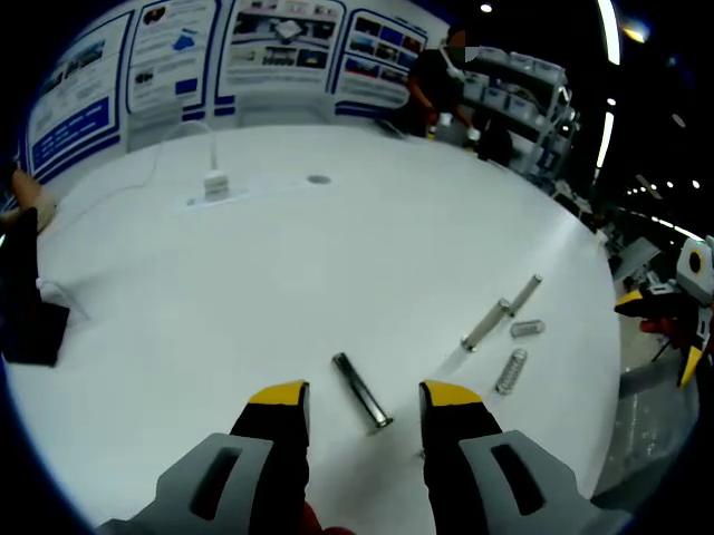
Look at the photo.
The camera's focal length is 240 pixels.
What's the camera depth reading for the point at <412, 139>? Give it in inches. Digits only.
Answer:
38.3
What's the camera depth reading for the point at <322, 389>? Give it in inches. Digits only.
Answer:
5.5
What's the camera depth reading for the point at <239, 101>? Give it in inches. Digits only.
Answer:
23.5
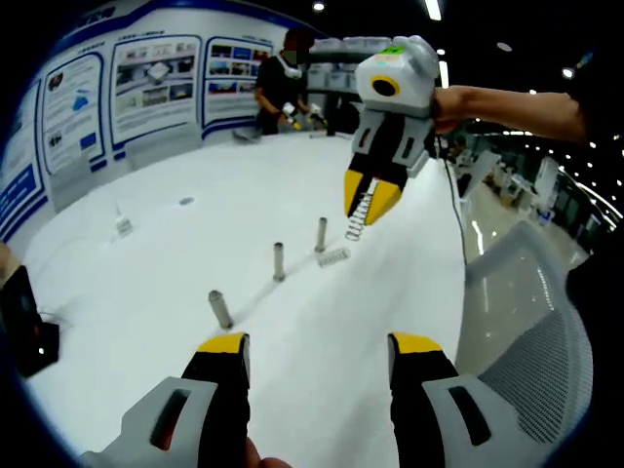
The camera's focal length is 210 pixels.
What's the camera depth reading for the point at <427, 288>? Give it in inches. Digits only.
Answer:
11.1
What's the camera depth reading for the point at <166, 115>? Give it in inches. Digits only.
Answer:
51.6
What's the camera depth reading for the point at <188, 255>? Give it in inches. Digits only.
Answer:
11.2
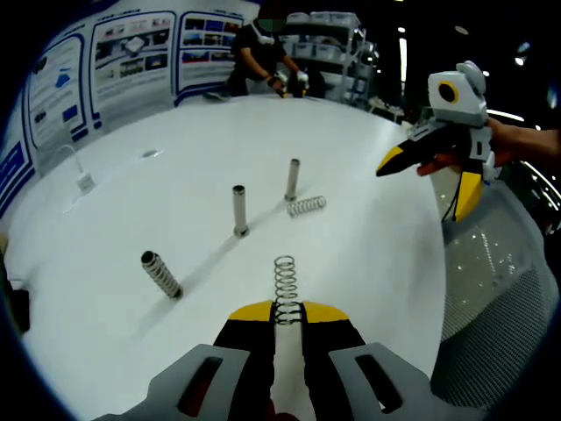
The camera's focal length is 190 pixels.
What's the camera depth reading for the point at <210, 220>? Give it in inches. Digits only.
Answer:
8.1
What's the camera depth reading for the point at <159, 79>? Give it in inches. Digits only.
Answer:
48.2
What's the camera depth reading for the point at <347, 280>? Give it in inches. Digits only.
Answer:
6.6
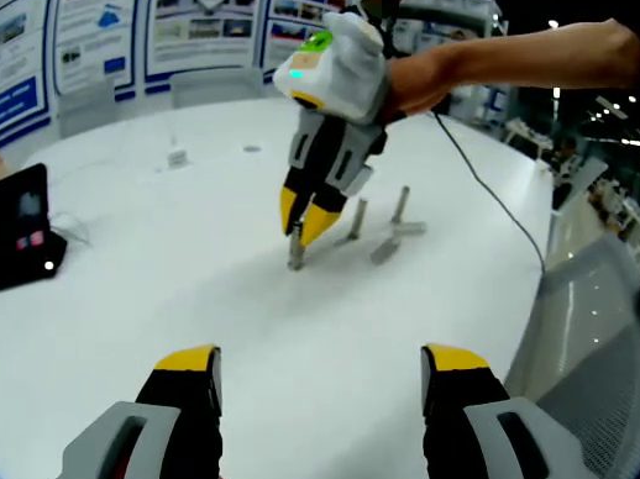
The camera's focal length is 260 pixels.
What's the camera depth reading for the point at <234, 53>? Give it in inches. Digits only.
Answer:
65.6
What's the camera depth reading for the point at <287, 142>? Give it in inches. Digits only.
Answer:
23.3
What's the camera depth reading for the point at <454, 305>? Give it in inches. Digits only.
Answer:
10.6
